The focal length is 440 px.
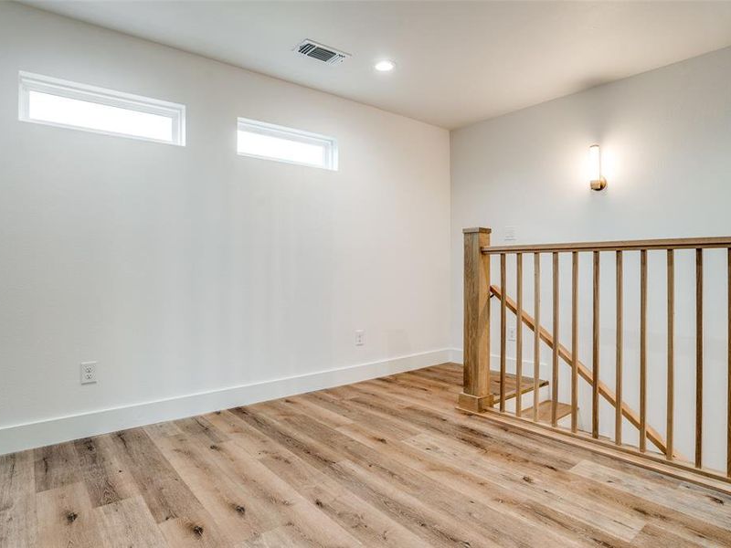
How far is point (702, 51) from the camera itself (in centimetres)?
277

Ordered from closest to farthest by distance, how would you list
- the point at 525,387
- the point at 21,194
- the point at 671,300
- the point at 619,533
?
1. the point at 619,533
2. the point at 671,300
3. the point at 21,194
4. the point at 525,387

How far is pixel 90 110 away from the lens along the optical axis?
266 cm

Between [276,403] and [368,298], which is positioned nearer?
[276,403]

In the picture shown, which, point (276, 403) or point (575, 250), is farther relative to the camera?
point (276, 403)

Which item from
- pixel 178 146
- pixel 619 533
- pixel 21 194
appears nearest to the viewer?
pixel 619 533

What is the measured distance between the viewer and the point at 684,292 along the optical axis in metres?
2.88

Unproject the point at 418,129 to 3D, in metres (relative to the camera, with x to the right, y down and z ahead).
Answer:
(0.52, -1.39, 4.22)

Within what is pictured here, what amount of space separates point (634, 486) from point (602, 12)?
7.86 feet

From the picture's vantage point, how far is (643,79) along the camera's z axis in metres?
3.08

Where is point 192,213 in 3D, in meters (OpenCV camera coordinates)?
(-1.12, -0.40, 2.92)

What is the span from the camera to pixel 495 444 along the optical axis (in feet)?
7.65

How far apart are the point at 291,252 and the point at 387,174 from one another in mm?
1226

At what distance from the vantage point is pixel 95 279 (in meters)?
2.59

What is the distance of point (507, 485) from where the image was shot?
1.89 meters

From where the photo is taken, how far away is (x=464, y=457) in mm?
2190

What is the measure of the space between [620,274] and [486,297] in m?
0.83

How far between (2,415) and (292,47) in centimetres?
260

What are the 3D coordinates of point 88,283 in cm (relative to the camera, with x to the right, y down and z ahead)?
(-157, 5, 257)

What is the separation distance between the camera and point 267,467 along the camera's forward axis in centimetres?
214

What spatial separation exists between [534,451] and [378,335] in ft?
6.14

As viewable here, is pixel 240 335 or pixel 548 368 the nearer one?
pixel 240 335

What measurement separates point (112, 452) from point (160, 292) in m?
0.93
